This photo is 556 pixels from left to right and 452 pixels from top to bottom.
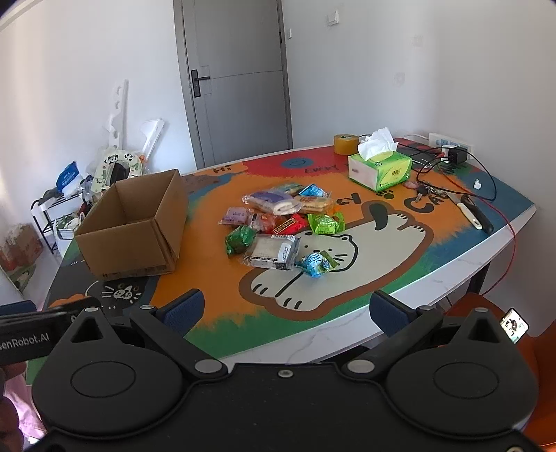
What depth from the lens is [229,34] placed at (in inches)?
62.80

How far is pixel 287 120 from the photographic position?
2.15 meters

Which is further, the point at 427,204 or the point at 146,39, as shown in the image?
the point at 146,39

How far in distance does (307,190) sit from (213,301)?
0.28 metres

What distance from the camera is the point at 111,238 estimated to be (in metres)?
0.31

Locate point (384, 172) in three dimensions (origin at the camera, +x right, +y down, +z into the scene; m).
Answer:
(0.211, -0.123, 0.520)

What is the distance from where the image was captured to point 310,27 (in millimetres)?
1332

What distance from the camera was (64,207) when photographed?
1.59 meters

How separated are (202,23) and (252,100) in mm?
808

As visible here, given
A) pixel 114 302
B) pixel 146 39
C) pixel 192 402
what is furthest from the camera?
pixel 146 39

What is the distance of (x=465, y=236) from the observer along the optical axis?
1.285 ft

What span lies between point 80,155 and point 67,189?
0.30 metres

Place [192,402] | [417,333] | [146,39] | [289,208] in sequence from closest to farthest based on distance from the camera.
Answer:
[192,402] < [417,333] < [289,208] < [146,39]

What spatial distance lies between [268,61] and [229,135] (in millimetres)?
716

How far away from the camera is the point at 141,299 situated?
331 millimetres

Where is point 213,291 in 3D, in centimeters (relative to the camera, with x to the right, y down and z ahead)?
(-10.0, 8.5, 34.3)

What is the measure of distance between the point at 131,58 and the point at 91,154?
2.731 feet

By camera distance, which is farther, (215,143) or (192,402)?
(215,143)

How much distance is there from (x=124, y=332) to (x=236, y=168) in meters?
0.70

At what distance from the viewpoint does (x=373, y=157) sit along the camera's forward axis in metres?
0.54

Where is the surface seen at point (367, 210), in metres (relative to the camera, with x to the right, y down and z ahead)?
(0.159, -0.038, 0.487)

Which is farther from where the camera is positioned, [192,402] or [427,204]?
[427,204]

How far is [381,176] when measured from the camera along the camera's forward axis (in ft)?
1.71
